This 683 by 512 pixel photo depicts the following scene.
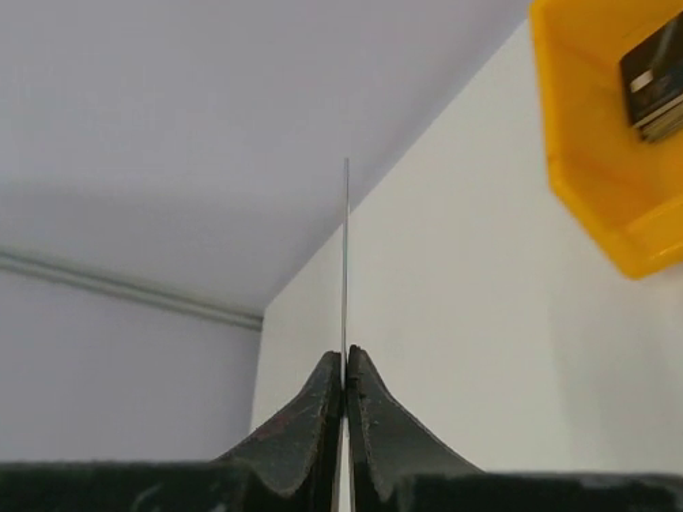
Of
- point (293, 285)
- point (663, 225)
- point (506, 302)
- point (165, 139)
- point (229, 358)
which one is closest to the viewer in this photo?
point (663, 225)

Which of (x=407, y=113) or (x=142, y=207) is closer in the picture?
(x=407, y=113)

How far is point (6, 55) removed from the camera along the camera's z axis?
57.5 centimetres

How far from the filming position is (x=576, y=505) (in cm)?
3.1

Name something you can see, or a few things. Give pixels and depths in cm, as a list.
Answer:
- yellow tray (633,188): 28.8 cm

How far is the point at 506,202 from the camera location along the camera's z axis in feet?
1.399

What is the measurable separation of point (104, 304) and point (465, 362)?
712 millimetres

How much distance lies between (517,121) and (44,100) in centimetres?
51.6

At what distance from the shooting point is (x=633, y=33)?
1.050 ft

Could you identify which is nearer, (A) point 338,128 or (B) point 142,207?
(A) point 338,128

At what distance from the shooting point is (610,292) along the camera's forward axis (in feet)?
1.017

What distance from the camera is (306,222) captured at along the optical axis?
77.3cm

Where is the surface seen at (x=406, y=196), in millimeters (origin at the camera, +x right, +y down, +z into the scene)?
(72, -65, 590)

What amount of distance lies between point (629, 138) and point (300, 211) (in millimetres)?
502

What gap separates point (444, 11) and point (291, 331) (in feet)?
1.603

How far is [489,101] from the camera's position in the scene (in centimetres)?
49.5

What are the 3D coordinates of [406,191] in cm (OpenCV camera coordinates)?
(7.2, -7.1, 59.5)

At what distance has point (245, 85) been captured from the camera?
0.586m
